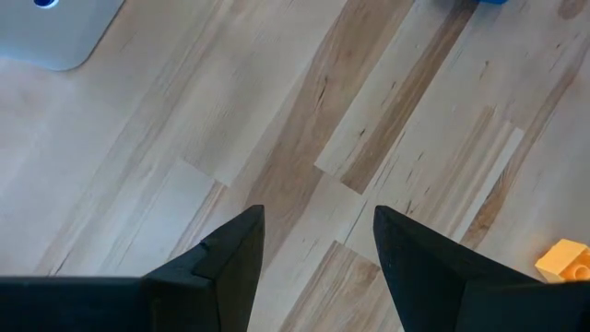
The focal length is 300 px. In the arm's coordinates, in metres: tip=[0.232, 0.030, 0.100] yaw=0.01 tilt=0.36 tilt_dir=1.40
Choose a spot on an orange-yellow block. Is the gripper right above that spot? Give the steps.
Orange-yellow block: at (564, 264)
Where the gripper would land: (301, 195)
Gap right in the image ≈ 0.193 m
Gap up in the image ≈ -0.052 m
Image right, in the arm's axes = (cos(yaw), sin(yaw)) = (cos(0.01), sin(0.01)) = (1.000, 0.010)
Image up, in the arm's axes = (-sin(yaw), cos(yaw)) = (-0.010, 1.000)
Move = gap right * image right + gap up * image up = 0.193 * (1.000, 0.010) + (-0.052) * (-0.010, 1.000) = (0.194, -0.050) m
Target = tip + move = (0.232, 0.030) + (0.194, -0.050) = (0.426, -0.020) m
Length of the move = sqrt(0.194^2 + (-0.050)^2) = 0.200 m
Lined up (within 0.02 m)? 0.200 >= 0.02, so no
